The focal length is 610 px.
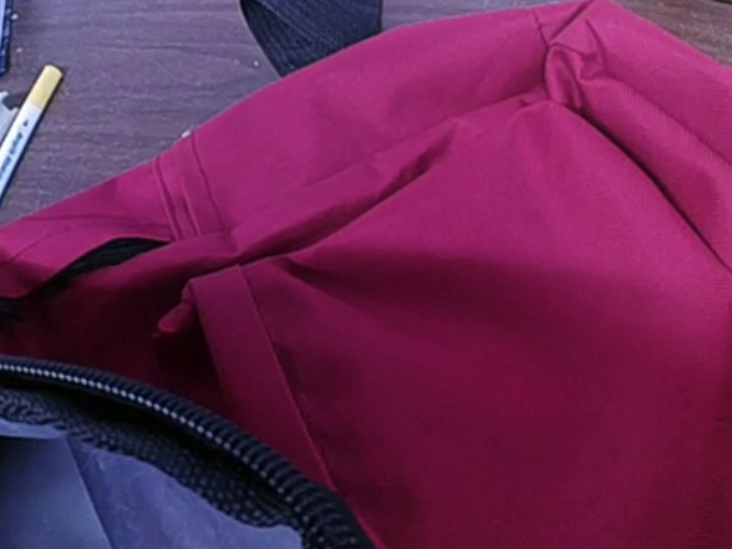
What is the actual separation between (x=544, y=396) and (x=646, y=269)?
0.180ft

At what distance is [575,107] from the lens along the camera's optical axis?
8.82 inches

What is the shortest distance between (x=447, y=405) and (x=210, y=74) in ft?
0.710

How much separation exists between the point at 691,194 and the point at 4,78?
41.7 cm

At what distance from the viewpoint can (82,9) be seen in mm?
374

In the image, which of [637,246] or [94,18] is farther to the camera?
[94,18]

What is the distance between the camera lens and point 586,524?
169 mm

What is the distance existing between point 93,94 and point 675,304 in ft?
1.047

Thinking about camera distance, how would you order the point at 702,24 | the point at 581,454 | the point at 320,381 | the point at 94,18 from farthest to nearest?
1. the point at 94,18
2. the point at 702,24
3. the point at 320,381
4. the point at 581,454

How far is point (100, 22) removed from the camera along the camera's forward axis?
1.179 feet

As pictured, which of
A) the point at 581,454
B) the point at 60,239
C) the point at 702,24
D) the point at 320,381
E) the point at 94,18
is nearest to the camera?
the point at 581,454

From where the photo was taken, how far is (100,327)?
220 mm

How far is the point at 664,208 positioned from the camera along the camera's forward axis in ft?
0.657

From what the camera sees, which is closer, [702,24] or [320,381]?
[320,381]

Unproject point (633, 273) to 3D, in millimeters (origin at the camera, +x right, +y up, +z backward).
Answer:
(89, 1, -191)

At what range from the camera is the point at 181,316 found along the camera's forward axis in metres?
0.214

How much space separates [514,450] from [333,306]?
7.9 cm

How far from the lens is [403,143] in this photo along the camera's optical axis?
0.235 metres

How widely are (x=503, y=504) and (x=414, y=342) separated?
6.2 centimetres

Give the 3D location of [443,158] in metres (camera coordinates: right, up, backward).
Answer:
(0.029, 0.044, -0.230)

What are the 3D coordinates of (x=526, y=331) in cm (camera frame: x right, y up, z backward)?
(5.3, -1.9, -19.6)

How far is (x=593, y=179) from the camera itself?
0.209m

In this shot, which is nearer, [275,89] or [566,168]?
[566,168]
